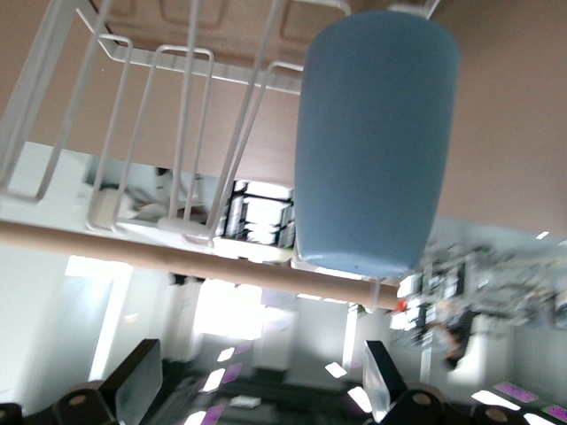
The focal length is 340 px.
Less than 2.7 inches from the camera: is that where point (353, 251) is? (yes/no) No
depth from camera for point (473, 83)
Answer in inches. ~10.1 inches
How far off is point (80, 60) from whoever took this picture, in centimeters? ~30.4 centimeters
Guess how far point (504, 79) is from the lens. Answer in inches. ~9.7 inches
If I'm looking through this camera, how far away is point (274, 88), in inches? ~11.3 inches
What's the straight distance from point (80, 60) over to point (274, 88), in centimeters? ~17.8 centimeters
